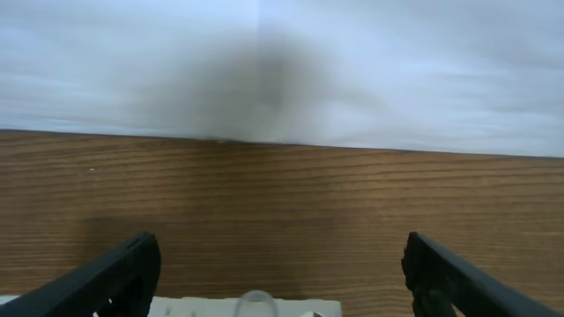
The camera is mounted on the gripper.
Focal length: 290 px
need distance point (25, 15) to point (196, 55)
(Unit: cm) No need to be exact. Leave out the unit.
10
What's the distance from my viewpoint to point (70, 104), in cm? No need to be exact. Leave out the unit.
25
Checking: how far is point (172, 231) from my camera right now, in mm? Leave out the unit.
246
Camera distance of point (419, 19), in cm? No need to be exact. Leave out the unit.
18
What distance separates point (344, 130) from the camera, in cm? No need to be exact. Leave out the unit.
28
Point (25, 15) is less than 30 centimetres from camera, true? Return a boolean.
true
